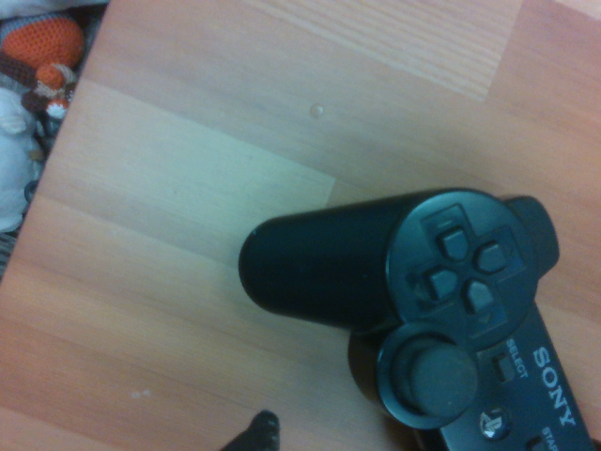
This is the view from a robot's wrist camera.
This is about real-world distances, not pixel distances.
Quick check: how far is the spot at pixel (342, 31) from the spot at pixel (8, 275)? Approximately 142 millimeters.
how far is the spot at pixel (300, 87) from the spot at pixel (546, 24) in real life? Approximately 90 millimeters.
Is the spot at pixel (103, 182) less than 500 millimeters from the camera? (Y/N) Y.
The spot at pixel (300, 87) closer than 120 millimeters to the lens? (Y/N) N.
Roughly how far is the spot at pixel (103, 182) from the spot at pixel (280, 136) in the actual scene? Approximately 63 millimeters.
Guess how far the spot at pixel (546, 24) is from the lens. Approximately 203 millimeters.
